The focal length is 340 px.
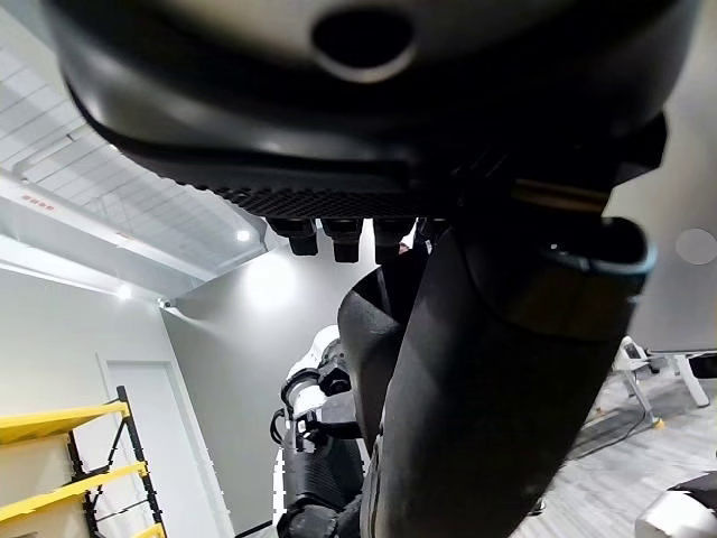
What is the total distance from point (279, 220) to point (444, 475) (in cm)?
8.6

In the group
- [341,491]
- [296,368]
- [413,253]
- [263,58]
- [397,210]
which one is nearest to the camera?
[263,58]

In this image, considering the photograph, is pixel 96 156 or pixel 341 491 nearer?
pixel 341 491

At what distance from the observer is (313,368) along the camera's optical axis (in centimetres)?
36.9

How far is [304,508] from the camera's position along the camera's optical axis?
9.86 inches

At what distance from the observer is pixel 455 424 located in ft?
0.222

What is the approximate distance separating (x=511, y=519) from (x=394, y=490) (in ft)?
0.088

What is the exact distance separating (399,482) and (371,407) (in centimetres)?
5.1

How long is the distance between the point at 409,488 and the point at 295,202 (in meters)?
0.070

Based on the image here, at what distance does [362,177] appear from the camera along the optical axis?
0.196 ft

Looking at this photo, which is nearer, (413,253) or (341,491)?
(413,253)

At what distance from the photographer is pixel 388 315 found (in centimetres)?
12.7

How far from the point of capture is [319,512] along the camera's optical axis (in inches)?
9.78

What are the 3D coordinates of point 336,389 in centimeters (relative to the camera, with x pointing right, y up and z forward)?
(-3.6, -10.6, 33.9)

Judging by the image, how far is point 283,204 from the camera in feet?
0.250

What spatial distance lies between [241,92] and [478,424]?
70 mm

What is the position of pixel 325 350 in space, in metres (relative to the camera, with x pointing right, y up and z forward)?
(-0.054, -0.077, 0.388)

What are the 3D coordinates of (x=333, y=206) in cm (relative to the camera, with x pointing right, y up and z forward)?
(-0.9, 1.7, 7.6)

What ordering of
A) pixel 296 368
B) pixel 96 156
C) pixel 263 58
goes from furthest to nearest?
pixel 96 156 > pixel 296 368 > pixel 263 58

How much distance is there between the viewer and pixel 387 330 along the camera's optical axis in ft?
0.410

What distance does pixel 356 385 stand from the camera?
0.137m

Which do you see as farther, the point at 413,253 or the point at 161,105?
the point at 413,253
